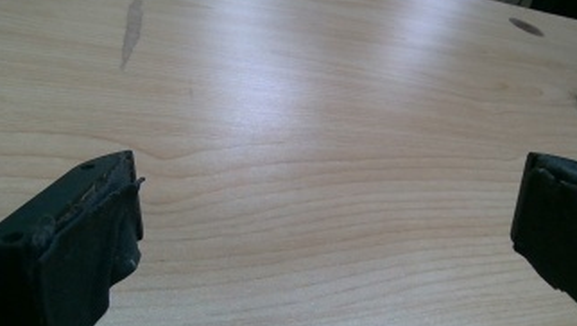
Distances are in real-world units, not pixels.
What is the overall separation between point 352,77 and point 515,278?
156mm

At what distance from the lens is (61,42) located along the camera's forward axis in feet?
0.679

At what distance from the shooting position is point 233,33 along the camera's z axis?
0.268m

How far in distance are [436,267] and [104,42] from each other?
0.207m

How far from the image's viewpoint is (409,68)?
0.305 m

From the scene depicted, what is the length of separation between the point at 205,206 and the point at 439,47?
296 mm

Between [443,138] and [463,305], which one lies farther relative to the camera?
[443,138]

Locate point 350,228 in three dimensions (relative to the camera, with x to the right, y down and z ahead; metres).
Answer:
(0.027, 0.028, 0.168)

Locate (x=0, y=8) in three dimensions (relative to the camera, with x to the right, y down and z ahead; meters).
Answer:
(-0.160, -0.087, 0.214)

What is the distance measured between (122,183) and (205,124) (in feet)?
0.367

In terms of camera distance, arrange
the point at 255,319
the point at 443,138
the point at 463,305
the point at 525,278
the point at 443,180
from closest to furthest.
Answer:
the point at 255,319, the point at 463,305, the point at 525,278, the point at 443,180, the point at 443,138

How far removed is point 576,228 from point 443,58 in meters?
0.300

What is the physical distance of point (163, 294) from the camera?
0.125 m

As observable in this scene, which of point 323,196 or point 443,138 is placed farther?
point 443,138

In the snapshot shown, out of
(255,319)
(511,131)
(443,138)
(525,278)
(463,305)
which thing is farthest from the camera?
(511,131)

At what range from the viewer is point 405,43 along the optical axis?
34.3 cm

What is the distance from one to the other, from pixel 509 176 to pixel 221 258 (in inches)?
7.24

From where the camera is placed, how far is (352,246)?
0.527 feet

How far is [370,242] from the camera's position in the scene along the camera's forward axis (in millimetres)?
165

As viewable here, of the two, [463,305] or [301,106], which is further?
[301,106]

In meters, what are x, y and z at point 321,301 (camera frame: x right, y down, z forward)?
(0.012, 0.049, 0.139)

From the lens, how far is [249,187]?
0.169m

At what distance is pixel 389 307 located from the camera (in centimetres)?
14.5
